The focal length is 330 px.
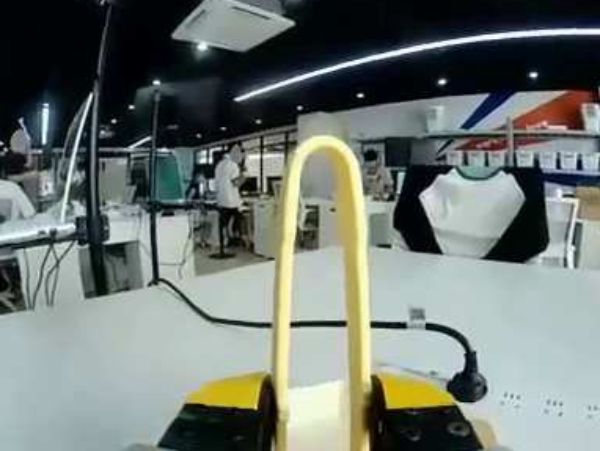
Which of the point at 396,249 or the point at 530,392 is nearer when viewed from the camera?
the point at 530,392

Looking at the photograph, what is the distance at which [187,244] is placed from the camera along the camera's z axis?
1.897m

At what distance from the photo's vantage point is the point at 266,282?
0.616 meters

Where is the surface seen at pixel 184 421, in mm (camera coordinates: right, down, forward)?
(-30, 50, 70)

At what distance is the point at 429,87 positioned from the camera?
459.7 cm

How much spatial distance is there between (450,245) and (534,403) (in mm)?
702

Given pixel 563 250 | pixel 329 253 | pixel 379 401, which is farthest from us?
pixel 563 250

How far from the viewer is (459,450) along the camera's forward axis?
53 mm

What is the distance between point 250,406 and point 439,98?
558.1 centimetres

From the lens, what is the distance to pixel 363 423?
0.090 meters

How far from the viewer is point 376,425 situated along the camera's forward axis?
0.086 m

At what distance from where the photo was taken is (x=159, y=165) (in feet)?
5.468

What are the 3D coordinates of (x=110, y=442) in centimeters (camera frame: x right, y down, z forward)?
(-14.1, 15.7, 17.3)

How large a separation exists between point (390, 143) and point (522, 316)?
358.4cm

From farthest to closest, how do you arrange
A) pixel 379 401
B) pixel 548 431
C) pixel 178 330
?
pixel 178 330
pixel 548 431
pixel 379 401

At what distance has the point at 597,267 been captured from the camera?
1.586 metres

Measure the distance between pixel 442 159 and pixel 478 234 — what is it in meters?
4.314

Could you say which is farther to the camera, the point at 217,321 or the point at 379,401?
the point at 217,321

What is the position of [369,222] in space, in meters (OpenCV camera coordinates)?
(0.770, -0.035, 3.599)

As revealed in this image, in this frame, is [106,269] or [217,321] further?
[106,269]

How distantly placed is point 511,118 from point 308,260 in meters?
4.656

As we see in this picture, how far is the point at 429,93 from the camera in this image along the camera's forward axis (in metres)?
4.694

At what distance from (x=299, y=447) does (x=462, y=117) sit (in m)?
5.345
